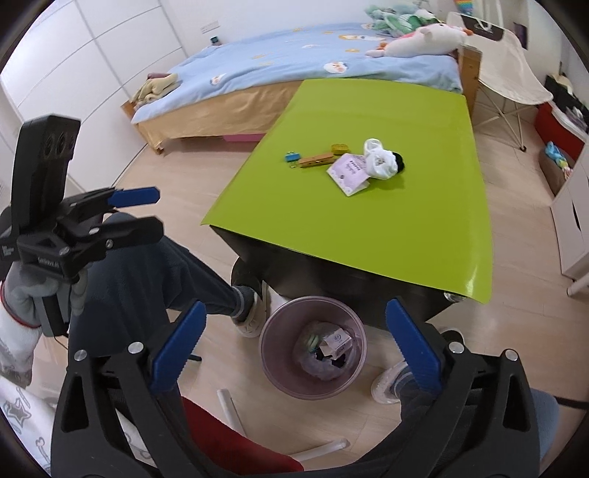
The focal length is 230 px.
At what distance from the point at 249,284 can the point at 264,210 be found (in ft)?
1.16

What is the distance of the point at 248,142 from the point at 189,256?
0.95 meters

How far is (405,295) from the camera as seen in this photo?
275mm

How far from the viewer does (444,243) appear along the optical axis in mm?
250

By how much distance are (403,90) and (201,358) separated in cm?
100.6

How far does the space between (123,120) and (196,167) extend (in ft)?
3.79

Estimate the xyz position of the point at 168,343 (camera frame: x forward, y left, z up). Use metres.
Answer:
(0.070, 0.048, -0.040)

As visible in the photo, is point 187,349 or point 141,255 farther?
point 141,255

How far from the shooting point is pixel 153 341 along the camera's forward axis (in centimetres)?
6.9

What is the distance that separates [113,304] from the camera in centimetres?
19.8

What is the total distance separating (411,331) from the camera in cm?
8.1

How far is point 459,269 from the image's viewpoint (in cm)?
22.7

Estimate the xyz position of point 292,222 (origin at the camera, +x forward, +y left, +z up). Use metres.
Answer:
(0.325, 0.003, 0.023)

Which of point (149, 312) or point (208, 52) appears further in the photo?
point (208, 52)

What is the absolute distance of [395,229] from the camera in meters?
0.28

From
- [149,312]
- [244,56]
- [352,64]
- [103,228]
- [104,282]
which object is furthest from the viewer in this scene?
[244,56]

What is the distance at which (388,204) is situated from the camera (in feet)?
0.98
